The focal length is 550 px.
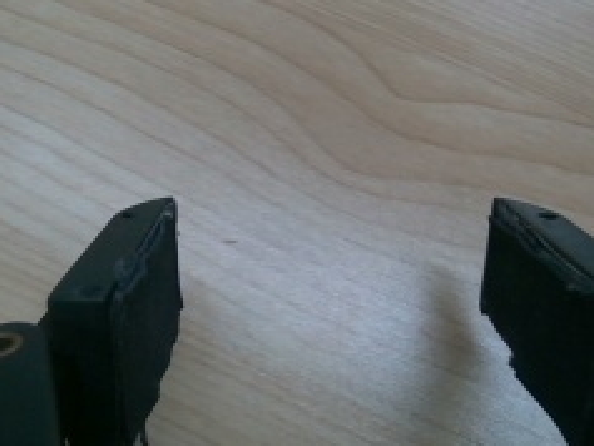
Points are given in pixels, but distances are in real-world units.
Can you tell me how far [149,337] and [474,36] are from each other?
0.384 ft

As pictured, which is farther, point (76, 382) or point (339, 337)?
point (339, 337)

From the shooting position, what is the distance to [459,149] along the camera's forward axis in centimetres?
13.3

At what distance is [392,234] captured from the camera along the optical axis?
4.89 inches

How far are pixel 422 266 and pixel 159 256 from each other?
0.204ft

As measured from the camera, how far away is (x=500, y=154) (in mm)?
132

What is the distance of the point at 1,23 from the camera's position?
144mm

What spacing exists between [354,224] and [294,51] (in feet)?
0.166

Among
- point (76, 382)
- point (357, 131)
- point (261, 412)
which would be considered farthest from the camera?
point (357, 131)

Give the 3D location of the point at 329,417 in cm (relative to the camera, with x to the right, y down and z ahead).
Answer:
(0.6, 3.9, 11.0)

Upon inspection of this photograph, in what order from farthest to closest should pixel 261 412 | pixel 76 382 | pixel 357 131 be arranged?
pixel 357 131 → pixel 261 412 → pixel 76 382

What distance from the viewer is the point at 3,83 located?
137mm

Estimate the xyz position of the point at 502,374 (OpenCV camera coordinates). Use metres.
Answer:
(0.042, 0.031, 0.114)

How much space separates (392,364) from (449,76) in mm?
75

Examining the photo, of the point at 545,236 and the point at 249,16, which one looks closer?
the point at 545,236

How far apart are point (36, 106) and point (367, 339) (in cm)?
9.9

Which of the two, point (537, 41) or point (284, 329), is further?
point (537, 41)

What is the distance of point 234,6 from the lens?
148 millimetres

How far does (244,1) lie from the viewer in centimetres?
14.8

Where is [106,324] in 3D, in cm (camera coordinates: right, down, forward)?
(-2.3, 1.2, 6.6)

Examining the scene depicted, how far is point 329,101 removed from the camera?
13.7 cm

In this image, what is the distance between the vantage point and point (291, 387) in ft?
0.366

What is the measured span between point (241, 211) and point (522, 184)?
0.067m
